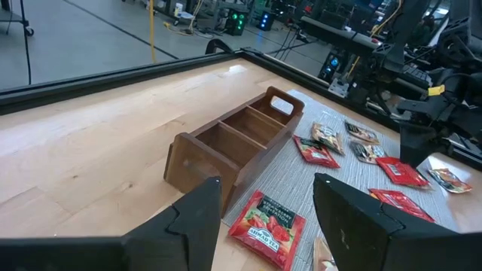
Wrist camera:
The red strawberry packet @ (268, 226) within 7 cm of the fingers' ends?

no

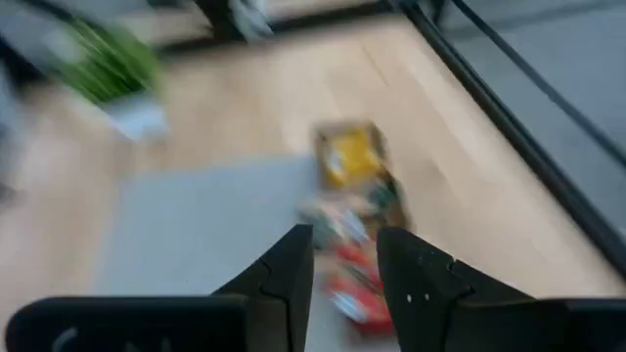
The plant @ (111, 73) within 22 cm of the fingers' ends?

no

